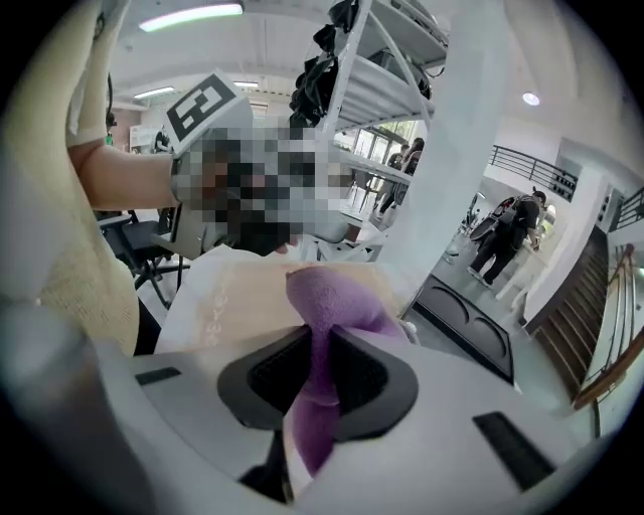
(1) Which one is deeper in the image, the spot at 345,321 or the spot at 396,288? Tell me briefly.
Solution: The spot at 396,288 is further.
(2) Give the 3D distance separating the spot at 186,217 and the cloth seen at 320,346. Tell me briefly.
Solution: Estimated: 14.1 centimetres.
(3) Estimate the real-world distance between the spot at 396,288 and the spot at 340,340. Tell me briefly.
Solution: Looks like 28.7 centimetres.
